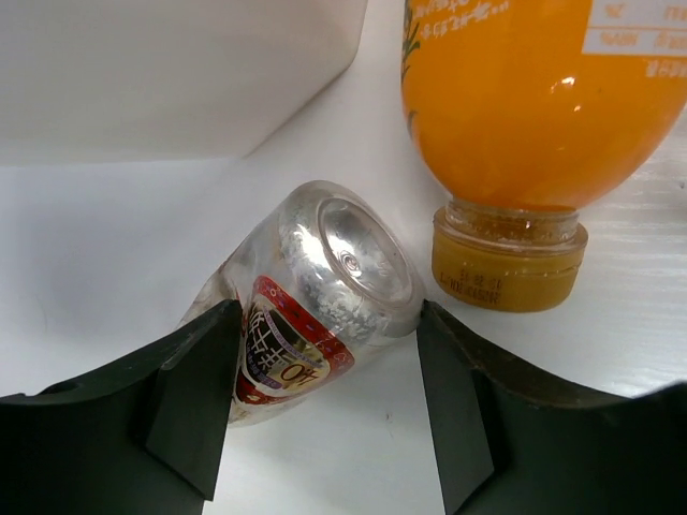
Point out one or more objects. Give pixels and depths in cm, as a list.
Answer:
- orange bottle [537, 118]: 8.3 cm
- bin [172, 75]: 11.1 cm
- red label [281, 304]: 12.5 cm

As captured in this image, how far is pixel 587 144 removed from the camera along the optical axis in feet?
0.269

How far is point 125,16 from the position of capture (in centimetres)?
8.7

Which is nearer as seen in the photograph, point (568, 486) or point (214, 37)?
point (568, 486)

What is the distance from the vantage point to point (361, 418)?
17.5cm

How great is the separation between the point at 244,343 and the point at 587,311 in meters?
0.109

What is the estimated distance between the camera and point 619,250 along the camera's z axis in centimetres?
12.5

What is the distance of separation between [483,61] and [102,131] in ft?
0.331

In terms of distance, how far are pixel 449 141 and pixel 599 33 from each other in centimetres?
3.2

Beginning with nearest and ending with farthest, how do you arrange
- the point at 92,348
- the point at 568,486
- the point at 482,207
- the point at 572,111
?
the point at 568,486, the point at 572,111, the point at 482,207, the point at 92,348

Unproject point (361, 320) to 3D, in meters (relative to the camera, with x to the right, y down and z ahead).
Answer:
(0.004, 0.017, 0.124)

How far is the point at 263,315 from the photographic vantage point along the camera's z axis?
0.421ft

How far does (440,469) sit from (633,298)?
0.251ft

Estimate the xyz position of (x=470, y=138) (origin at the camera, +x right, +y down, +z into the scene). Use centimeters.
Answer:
(2.7, -2.7, 9.1)

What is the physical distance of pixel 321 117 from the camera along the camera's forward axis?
16.5 centimetres

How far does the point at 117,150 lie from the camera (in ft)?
0.422

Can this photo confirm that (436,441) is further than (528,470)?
Yes

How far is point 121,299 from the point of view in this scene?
9.47 inches
